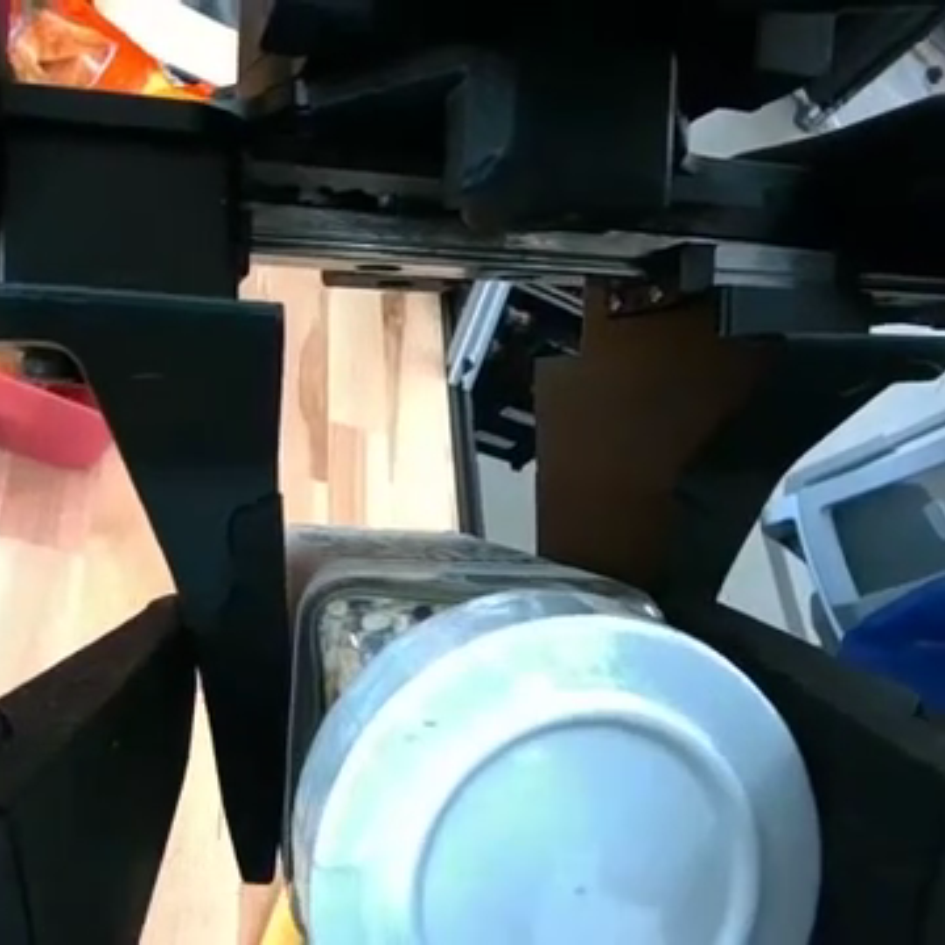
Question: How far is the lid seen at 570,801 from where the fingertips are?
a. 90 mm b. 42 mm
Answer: b.

